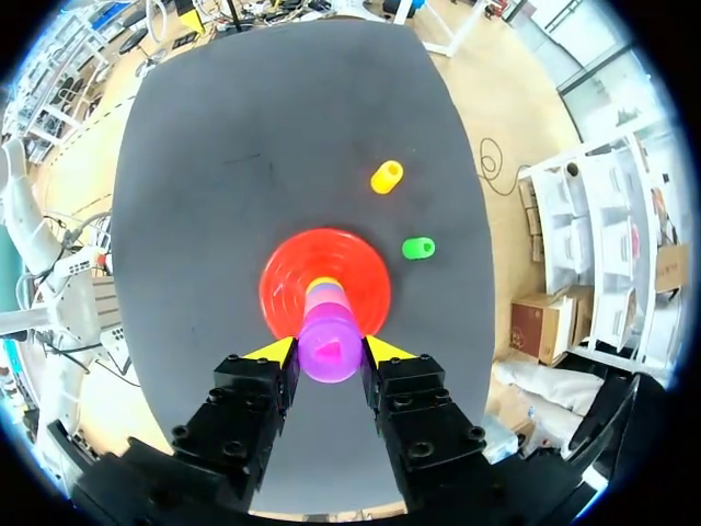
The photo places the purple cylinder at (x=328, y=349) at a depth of 4 inches.
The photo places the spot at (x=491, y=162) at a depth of 42 inches.
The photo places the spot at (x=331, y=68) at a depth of 12 inches.
